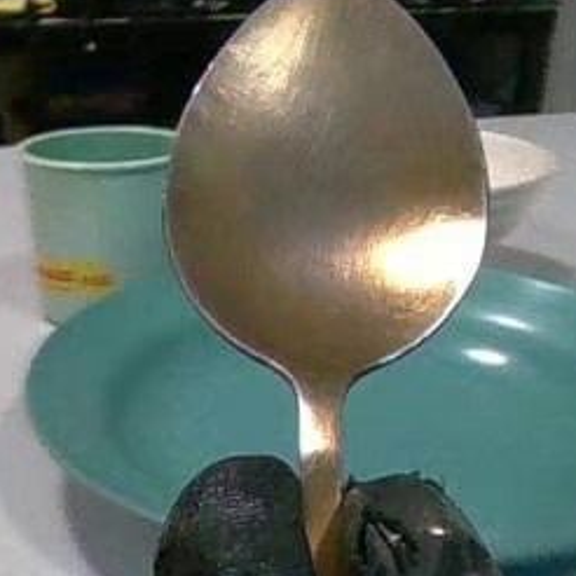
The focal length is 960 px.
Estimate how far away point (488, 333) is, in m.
0.39
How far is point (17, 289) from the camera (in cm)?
48.2
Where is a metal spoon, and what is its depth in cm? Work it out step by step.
Location: (324, 183)
Opposite edges: (165, 209), (437, 331)
Span in the image = √((437 - 165)² + (331 - 209)²) = 298 px
Physical span ≈ 3.8 cm
Distance = focal length · physical span / span in the image = 960 · 3.8 / 298 = 12.2 cm
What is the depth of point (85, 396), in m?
0.33
